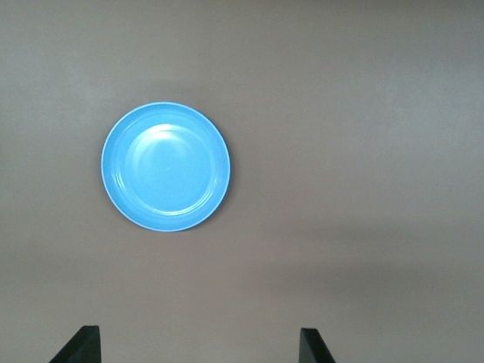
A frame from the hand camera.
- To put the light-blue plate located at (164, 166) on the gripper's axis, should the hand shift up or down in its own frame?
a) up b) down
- a
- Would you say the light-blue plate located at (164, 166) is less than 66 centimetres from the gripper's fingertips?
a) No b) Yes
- b
